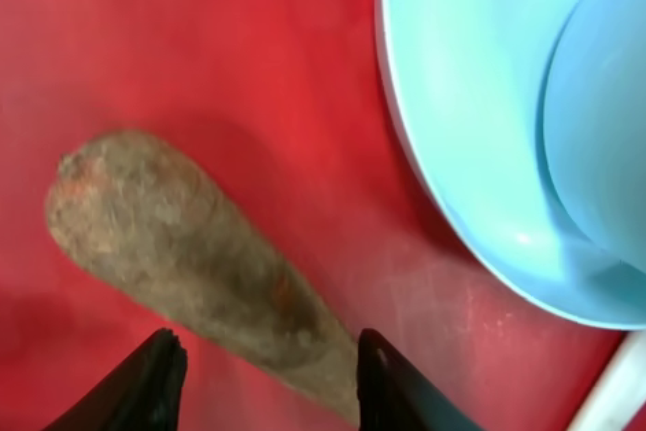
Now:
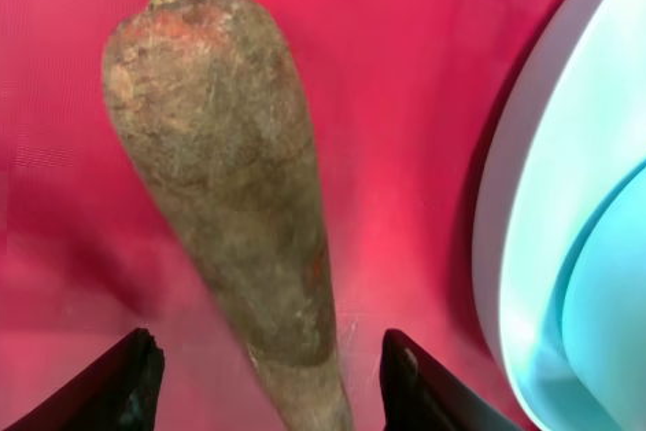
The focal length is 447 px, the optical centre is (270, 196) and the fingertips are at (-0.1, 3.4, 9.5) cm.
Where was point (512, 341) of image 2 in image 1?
[529, 252]
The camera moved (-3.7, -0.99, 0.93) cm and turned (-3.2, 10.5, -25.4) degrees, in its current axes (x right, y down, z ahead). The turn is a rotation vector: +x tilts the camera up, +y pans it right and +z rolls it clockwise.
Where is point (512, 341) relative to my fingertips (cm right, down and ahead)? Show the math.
In image 1: (529, 252)
Lens distortion: small
With the camera's turn undone = (529, 252) rotated by (3.2, -10.5, 25.4) degrees = (391, 304)
Disparity in x = 391 - 512 = -121 px
Pixels from centre = 391 - 270 = 121 px
Depth = (focal length * move right - pixels from centre * move ahead) / disparity = (447 * (-3.7) - 121 * 0.93) / (-121) = (-1653.9 - 112.53) / (-121) = -1766.43 / (-121) = 14.6 cm
Right of the camera = (x - centre x) * depth / focal length = (512 - 270) * 14.6 / 447 = 7.9 cm
Down from the camera = (y - centre y) * depth / focal length = (341 - 196) * 14.6 / 447 = 4.7 cm
Offset = (right, down, depth) - fingertips = (7.9, 4.7, 14.6) - (-0.1, 3.4, 9.5) = (8.0, 1.3, 5.1) cm
Is that point where the fingertips would close? no
